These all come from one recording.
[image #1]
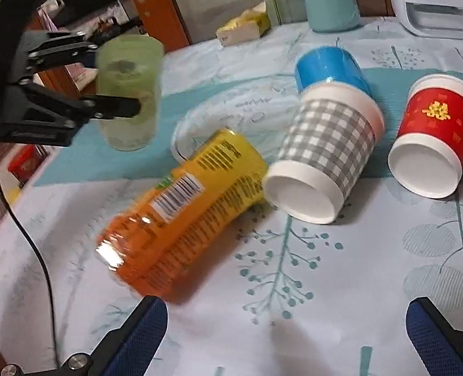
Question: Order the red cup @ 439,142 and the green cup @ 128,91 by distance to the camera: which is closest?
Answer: The red cup is closer.

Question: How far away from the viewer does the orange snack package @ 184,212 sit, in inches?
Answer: Depth: 7.9 inches.

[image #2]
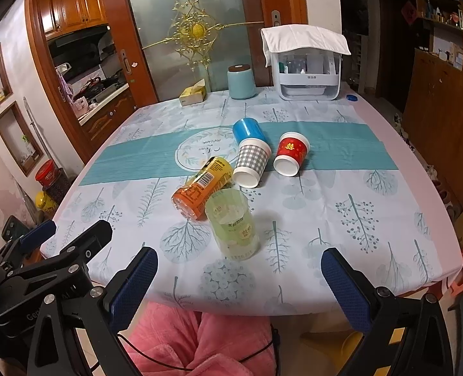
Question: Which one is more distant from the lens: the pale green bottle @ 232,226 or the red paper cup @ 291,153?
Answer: Looks like the red paper cup.

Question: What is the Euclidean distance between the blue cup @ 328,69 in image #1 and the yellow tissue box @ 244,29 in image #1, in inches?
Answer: About 20.0 inches.

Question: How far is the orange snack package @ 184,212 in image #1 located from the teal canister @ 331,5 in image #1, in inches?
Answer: The distance is about 23.1 inches.

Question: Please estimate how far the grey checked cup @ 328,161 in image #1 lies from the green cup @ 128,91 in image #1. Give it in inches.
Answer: Around 6.4 inches.

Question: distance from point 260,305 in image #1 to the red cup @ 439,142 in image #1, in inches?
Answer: Roughly 6.6 inches.

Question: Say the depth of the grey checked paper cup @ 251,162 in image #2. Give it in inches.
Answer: The grey checked paper cup @ 251,162 in image #2 sits about 16.4 inches away.

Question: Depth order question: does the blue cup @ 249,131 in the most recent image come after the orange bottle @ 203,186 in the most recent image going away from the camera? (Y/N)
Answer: Y

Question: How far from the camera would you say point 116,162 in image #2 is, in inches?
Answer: The depth is 25.8 inches.

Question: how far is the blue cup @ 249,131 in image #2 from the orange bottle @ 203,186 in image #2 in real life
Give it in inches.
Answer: Best guess: 8.4 inches.

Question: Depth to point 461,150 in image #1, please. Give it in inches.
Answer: It's 6.1 inches away.

